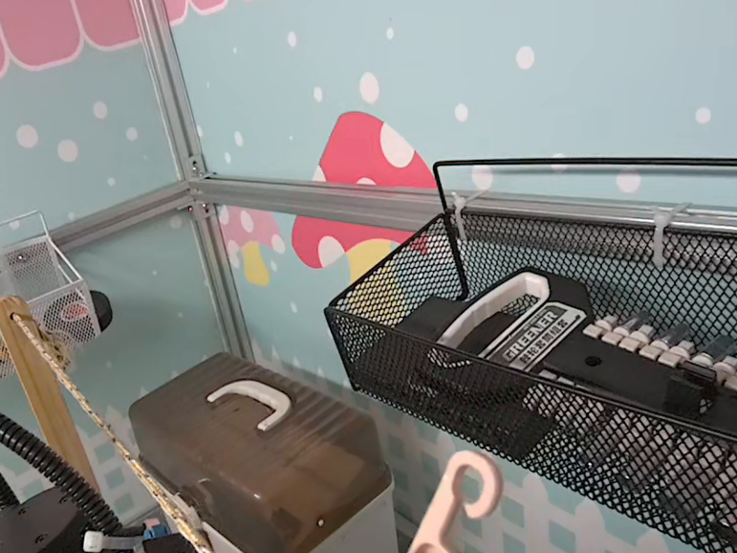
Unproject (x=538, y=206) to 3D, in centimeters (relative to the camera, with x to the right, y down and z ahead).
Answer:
(12.7, -4.7, 54.3)

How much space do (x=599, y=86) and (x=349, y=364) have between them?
0.263m

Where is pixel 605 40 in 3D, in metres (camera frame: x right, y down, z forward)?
(0.157, -0.148, 0.503)

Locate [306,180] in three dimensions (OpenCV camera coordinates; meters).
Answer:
(-0.084, -0.108, 0.812)

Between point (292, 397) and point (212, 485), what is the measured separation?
14.3cm

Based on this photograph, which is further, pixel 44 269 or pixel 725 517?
pixel 44 269

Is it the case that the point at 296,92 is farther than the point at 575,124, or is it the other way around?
the point at 296,92

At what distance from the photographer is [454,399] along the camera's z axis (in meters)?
0.447

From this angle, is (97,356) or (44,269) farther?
(97,356)

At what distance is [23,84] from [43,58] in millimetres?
43

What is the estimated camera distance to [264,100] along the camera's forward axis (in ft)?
2.705

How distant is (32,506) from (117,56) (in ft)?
2.455

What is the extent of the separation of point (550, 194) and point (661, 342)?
6.37 inches

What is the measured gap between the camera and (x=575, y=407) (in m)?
0.409

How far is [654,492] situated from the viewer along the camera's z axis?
35.8 cm

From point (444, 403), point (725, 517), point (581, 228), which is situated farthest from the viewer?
point (581, 228)

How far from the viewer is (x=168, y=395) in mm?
815

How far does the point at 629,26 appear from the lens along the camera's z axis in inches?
19.26

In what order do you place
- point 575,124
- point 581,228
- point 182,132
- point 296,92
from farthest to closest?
point 182,132 → point 296,92 → point 575,124 → point 581,228

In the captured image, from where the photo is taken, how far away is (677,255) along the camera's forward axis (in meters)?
0.461

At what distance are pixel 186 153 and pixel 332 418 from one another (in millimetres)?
481

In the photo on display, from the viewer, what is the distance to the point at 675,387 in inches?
15.26

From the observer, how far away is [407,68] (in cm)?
64.5
